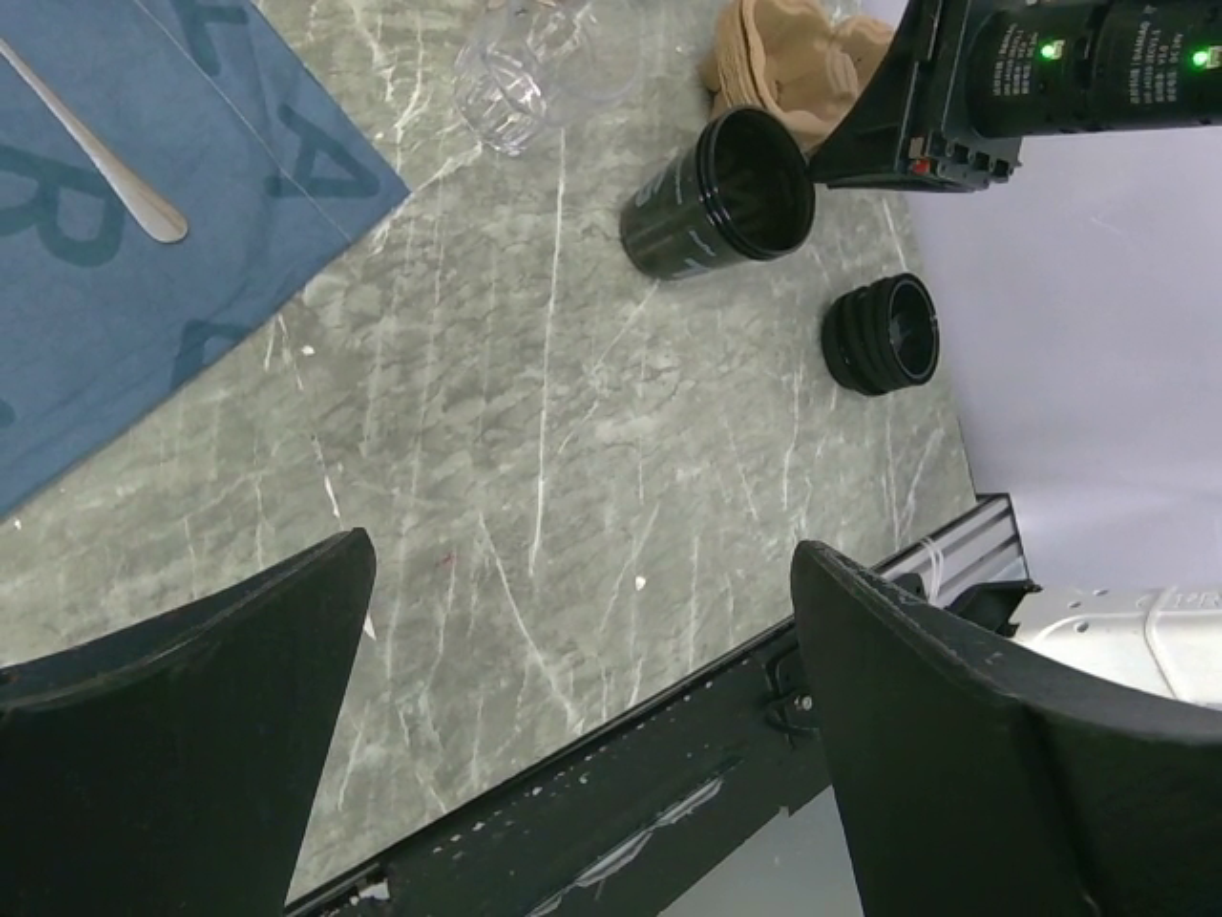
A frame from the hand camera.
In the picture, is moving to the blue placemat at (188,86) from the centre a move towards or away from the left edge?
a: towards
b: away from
a: towards
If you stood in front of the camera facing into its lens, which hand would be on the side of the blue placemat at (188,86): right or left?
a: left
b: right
b: right
